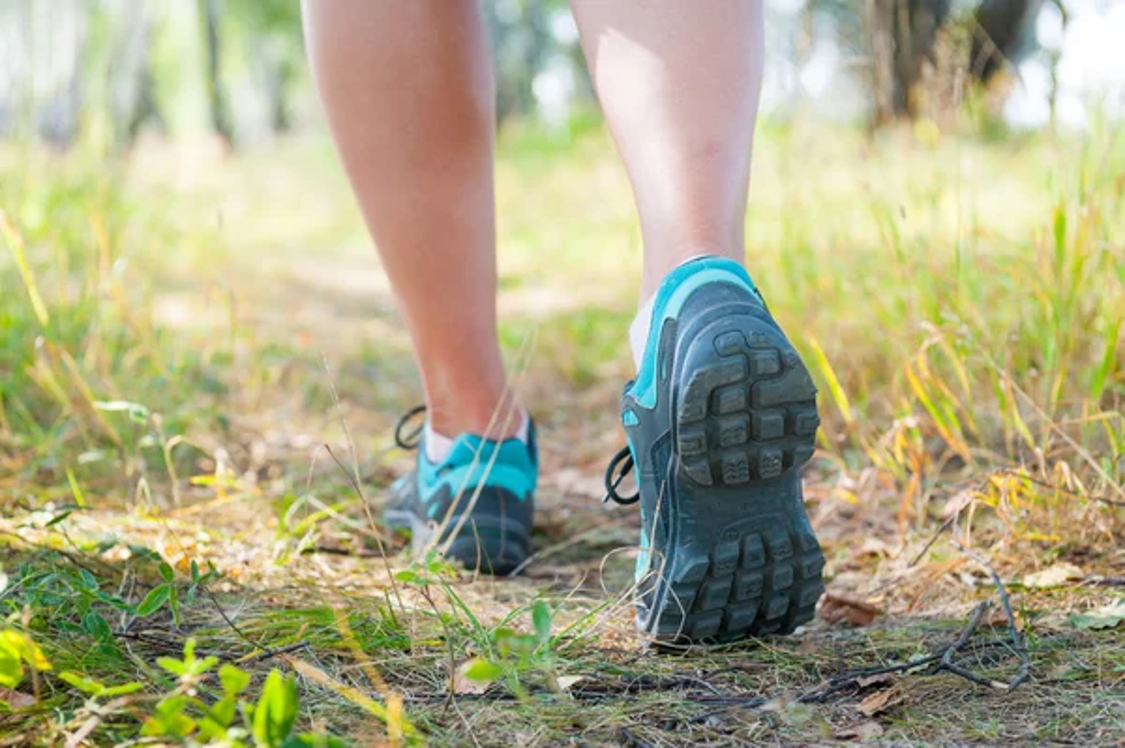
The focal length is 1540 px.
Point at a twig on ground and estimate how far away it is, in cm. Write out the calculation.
Pixel: (1007, 615)
Edge pixels: (955, 540), (1028, 677)
Apparent size = √((1028 − 955)² + (677 − 540)²) = 155 px
Actual size ≈ 9.2 cm
Depth = focal length × actual size / apparent size = 1540 × 9.2 / 155 = 91.4 cm
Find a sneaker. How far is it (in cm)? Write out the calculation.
Pixel: (719, 463)
Edge pixels: (707, 257), (730, 640)
Apparent size = √((730 − 707)² + (640 − 257)²) = 384 px
Actual size ≈ 22.8 cm
Depth = focal length × actual size / apparent size = 1540 × 22.8 / 384 = 91.4 cm
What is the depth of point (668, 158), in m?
0.933
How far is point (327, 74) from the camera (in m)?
1.071
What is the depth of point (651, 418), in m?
0.931
